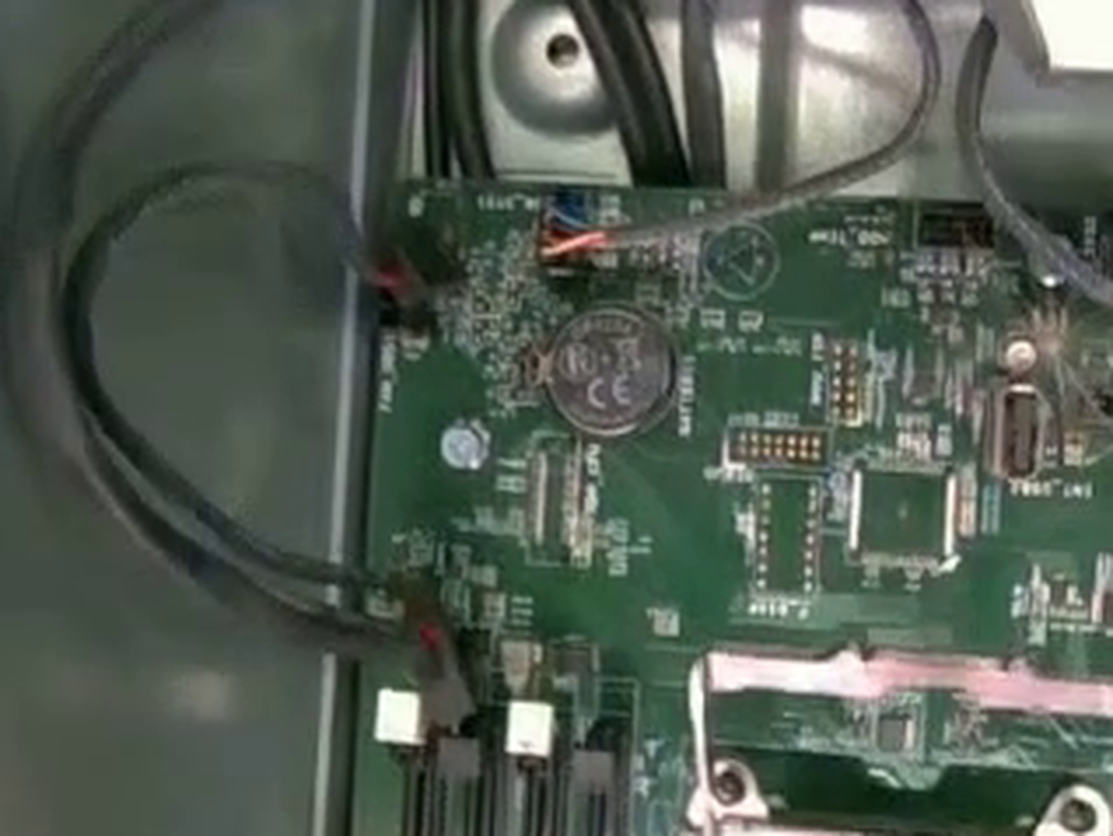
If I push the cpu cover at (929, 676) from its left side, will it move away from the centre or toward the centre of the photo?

away from the centre

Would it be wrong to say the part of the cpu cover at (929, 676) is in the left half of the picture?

yes

